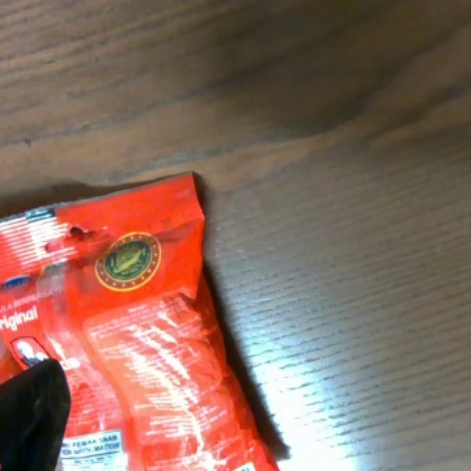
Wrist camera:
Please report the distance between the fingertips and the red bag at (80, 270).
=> The red bag at (80, 270) is 12.1 cm away.
